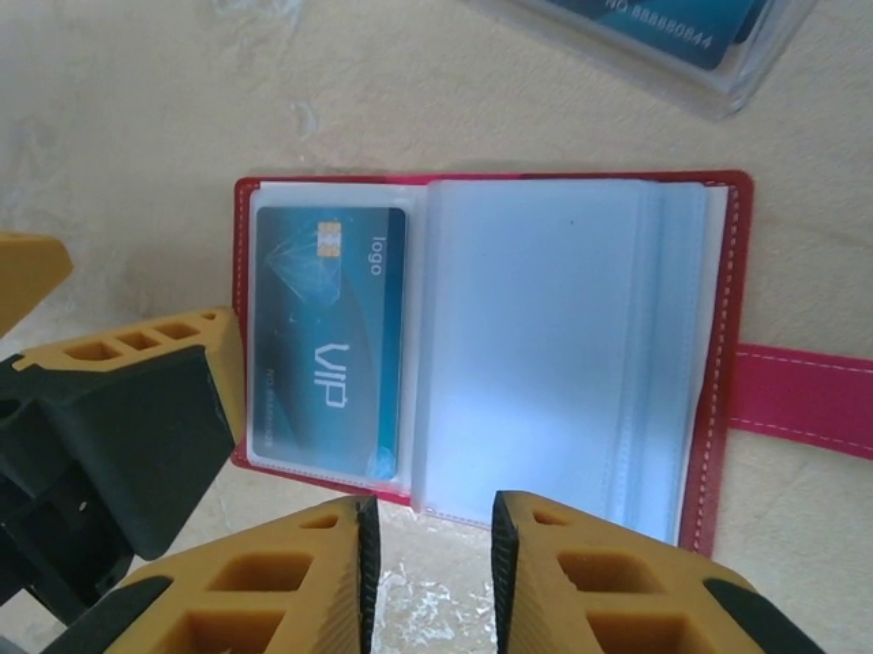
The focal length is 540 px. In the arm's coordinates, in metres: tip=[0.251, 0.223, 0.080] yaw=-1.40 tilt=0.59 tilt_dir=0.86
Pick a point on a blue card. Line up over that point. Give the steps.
Blue card: pixel (329, 342)
Spot straight below the gripper: (524, 441)
Offset right in the image: about -0.064 m
Offset up in the image: about 0.026 m
Image right, in the arm's axes = (cos(yaw), sin(yaw)) = (cos(-1.40), sin(-1.40)) = (0.170, -0.985)
Image up, in the arm's axes = (-sin(yaw), cos(yaw)) = (0.985, 0.170)
Move = offset right * image right + offset up * image up = -0.064 * (0.170, -0.985) + 0.026 * (0.985, 0.170) = (0.015, 0.067) m
Goal = tip + move = (0.251, 0.223) + (0.015, 0.067) = (0.266, 0.290) m
Distance to move = sqrt(0.015^2 + 0.067^2) = 0.069 m
Lined up before the move (within 0.02 m)? 0.069 >= 0.02, so no
